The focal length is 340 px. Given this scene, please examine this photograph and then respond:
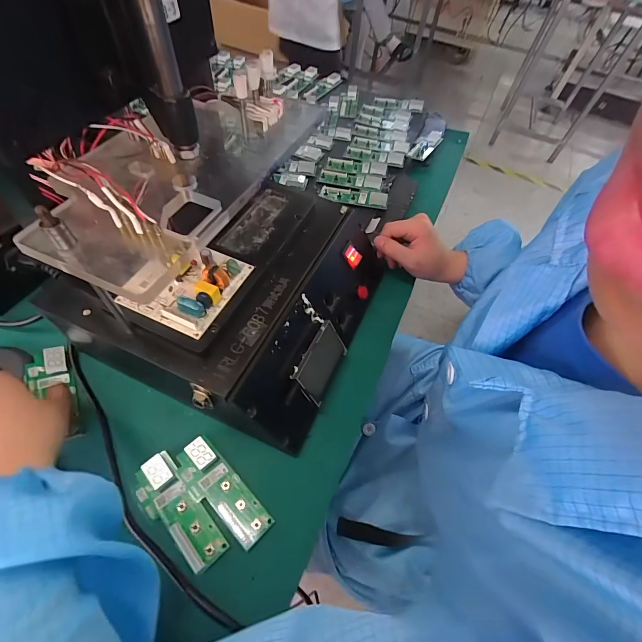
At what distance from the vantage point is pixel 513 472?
0.551ft

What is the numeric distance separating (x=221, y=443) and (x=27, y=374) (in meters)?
0.20

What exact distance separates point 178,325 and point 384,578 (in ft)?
1.33

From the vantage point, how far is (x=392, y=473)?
1.610ft

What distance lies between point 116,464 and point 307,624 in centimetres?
21.3

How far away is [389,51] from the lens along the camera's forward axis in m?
2.30

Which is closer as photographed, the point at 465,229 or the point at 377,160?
the point at 377,160

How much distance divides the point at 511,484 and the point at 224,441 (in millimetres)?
247

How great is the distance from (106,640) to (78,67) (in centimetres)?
30.6

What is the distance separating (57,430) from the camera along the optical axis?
0.25 meters

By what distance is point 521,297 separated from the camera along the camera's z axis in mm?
232

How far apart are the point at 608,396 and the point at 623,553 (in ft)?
0.21

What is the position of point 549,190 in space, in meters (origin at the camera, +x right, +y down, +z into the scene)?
(1.197, -0.684, 1.776)

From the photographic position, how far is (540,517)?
0.15 meters

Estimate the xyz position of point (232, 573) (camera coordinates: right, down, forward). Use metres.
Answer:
(-0.071, 0.204, 0.274)

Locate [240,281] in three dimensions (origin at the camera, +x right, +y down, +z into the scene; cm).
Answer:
(-7.4, -3.6, 31.1)

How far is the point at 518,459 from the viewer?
0.17m

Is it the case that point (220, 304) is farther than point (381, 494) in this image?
No

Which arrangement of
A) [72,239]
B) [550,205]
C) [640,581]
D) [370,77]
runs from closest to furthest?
[640,581]
[72,239]
[550,205]
[370,77]

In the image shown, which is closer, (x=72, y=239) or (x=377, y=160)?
(x=72, y=239)

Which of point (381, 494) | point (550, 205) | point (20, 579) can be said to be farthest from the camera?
point (550, 205)

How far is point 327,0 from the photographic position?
142.0cm

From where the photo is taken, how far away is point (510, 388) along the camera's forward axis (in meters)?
0.19
